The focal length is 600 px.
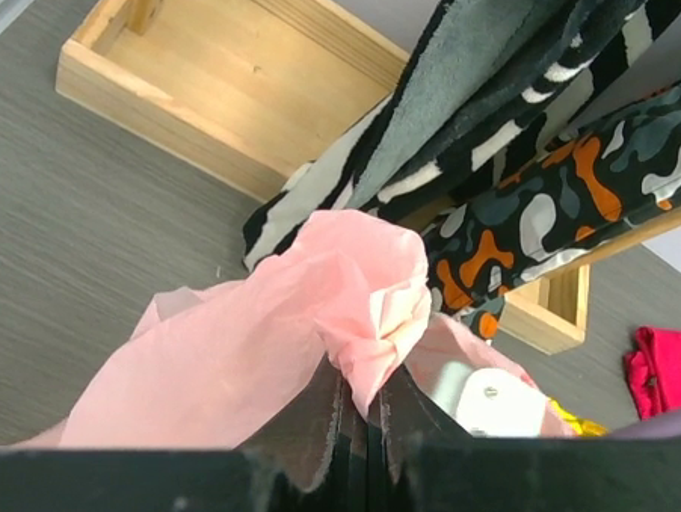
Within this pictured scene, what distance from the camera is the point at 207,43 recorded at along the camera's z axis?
0.591 metres

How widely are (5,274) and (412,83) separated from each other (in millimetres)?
325

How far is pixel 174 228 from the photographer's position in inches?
19.94

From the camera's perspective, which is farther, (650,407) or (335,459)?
(650,407)

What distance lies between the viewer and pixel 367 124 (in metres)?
0.382

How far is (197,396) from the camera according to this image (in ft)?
0.562

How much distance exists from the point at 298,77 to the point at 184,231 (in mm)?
221

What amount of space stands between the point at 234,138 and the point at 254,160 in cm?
2.4

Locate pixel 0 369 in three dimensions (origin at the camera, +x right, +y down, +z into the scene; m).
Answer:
(-0.229, 0.077, 0.408)

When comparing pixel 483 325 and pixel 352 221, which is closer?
pixel 352 221

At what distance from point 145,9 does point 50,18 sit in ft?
0.263

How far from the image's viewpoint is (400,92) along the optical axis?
28.6 cm

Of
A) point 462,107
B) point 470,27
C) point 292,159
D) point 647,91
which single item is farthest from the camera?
point 647,91

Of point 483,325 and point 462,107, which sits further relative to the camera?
point 483,325

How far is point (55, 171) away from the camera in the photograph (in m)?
0.479

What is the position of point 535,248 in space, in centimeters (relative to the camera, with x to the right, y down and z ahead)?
(11.7, -0.5, 35.1)

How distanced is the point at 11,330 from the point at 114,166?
0.155 meters

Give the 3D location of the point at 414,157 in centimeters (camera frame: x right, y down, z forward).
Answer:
(4.3, -5.7, 34.4)

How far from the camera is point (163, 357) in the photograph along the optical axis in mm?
184

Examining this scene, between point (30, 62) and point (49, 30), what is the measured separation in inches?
1.51

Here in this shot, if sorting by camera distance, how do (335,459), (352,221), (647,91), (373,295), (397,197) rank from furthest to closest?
1. (647,91)
2. (397,197)
3. (352,221)
4. (373,295)
5. (335,459)

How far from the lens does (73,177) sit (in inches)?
19.02

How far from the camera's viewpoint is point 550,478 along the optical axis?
32 millimetres
